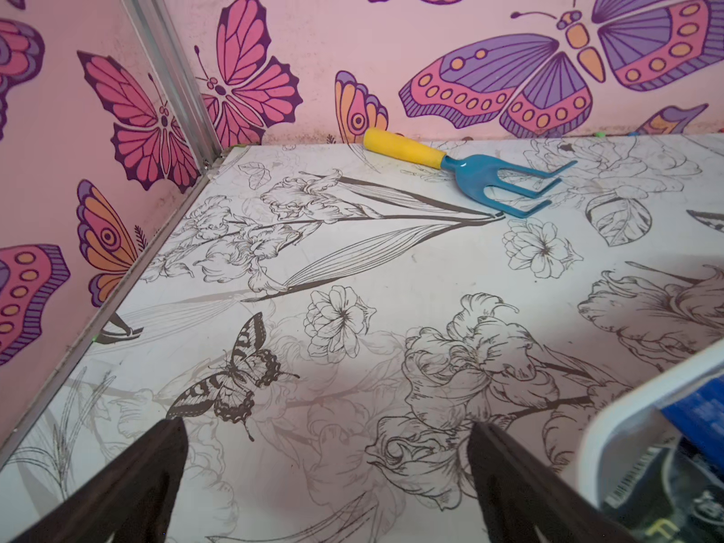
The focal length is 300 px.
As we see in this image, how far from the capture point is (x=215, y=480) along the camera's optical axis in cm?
17.3

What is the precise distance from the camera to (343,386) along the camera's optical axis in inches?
8.05

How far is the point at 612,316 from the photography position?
0.23 meters

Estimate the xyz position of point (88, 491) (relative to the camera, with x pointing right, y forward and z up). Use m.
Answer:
(-0.059, 0.060, -0.045)

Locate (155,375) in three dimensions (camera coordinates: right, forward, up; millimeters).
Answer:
(-155, 214, -73)

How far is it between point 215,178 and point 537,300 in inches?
14.61

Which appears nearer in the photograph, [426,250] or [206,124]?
[426,250]

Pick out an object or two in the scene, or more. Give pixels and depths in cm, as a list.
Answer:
- garden fork [473, 172]: 32.2 cm

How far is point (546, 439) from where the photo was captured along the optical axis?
0.595 ft

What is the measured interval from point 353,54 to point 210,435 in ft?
1.28

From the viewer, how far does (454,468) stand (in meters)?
0.17

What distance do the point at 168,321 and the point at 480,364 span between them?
0.24 m

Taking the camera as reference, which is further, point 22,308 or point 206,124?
point 206,124

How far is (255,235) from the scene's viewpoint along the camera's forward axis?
0.994ft

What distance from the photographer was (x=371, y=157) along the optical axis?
0.37 meters

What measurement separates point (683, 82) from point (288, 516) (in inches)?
20.15

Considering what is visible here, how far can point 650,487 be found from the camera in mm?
137

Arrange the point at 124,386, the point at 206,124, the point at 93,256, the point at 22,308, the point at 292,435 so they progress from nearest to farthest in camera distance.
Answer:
1. the point at 292,435
2. the point at 124,386
3. the point at 22,308
4. the point at 93,256
5. the point at 206,124
